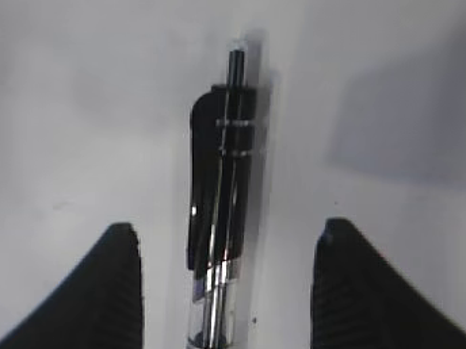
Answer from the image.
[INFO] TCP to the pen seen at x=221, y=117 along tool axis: 4.5 cm
